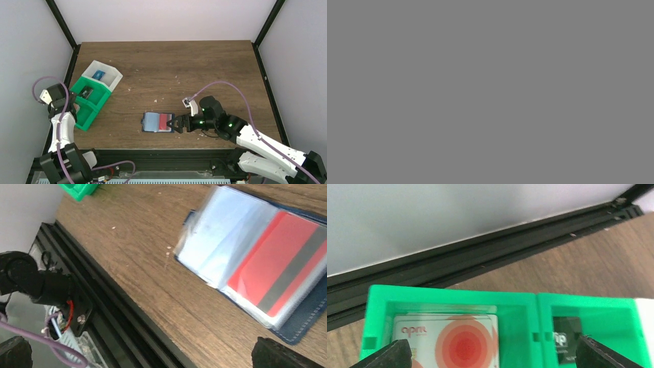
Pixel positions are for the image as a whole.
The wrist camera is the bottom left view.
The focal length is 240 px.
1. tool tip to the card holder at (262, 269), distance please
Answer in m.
Approximately 0.169 m.
